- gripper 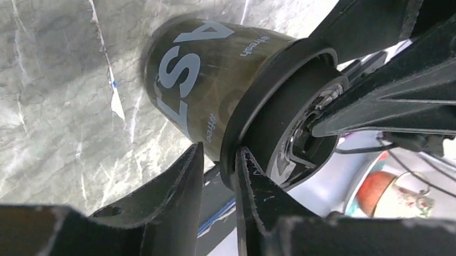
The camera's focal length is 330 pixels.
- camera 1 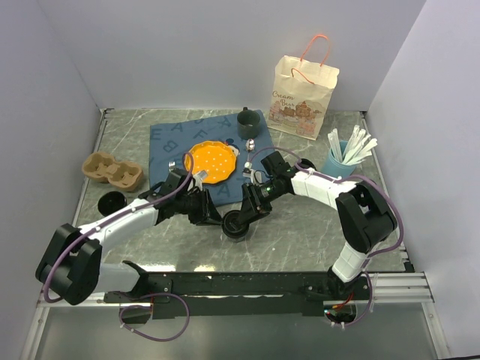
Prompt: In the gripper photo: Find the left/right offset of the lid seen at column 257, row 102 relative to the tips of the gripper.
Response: It's 1.7 cm right.

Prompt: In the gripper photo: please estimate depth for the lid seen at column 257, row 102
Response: The depth is 13.8 cm.

